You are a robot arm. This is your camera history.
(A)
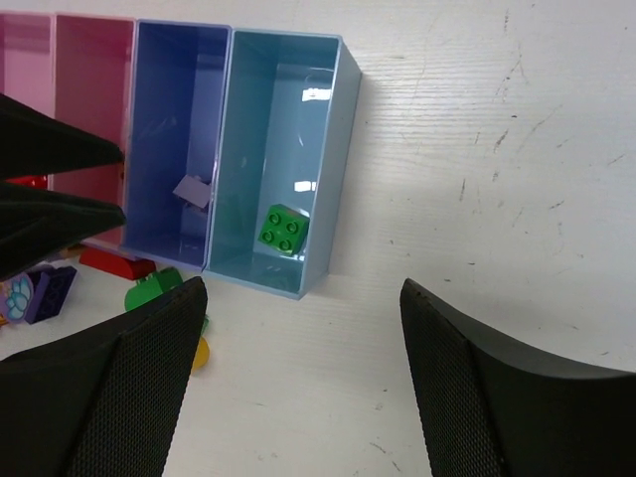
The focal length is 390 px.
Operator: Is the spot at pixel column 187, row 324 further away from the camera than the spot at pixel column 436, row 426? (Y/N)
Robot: Y
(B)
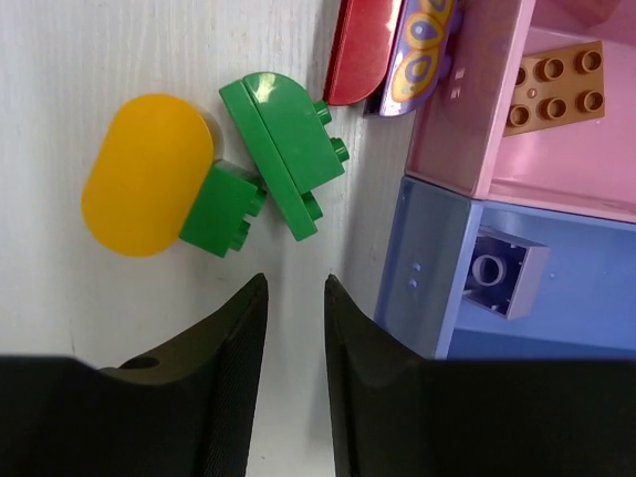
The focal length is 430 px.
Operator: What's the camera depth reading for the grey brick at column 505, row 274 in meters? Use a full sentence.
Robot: In this image, the depth of the grey brick at column 505, row 274 is roughly 0.180 m.
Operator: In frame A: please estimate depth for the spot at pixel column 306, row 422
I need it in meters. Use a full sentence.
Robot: The z-distance from the camera to the spot at pixel column 306, row 422 is 0.357 m.
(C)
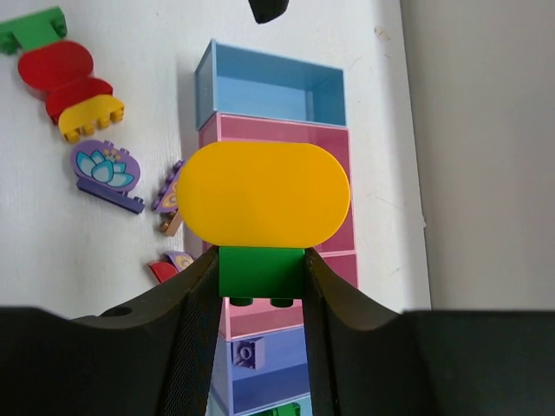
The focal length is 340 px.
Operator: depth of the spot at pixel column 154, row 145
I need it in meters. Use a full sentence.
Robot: In this image, the depth of the spot at pixel column 154, row 145 is roughly 0.377 m.
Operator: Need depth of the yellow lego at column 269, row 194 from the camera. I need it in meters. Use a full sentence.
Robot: From where the picture was taken, the yellow lego at column 269, row 194 is about 0.122 m away.
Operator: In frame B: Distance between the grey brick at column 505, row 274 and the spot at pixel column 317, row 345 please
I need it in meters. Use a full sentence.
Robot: The direct distance between the grey brick at column 505, row 274 and the spot at pixel column 317, row 345 works out to 0.095 m.
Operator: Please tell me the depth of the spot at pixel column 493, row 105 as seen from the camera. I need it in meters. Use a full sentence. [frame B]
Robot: The spot at pixel column 493, row 105 sits 0.122 m from the camera.
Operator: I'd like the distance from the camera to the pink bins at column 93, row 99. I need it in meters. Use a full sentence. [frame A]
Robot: The depth of the pink bins at column 93, row 99 is 0.331 m.
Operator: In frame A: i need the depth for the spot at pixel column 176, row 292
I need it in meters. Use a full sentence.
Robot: The range from the camera to the spot at pixel column 176, row 292 is 0.127 m.
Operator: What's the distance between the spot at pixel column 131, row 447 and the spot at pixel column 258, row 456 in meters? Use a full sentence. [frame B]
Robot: Going straight from the spot at pixel column 131, row 447 to the spot at pixel column 258, row 456 covers 0.204 m.
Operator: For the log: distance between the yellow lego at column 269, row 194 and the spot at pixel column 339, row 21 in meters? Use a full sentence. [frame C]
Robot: The real-world distance between the yellow lego at column 269, row 194 and the spot at pixel column 339, row 21 is approximately 0.491 m.
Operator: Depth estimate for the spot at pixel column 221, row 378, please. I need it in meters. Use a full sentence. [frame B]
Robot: Along the camera's viewing axis, the spot at pixel column 221, row 378 is 0.079 m out.
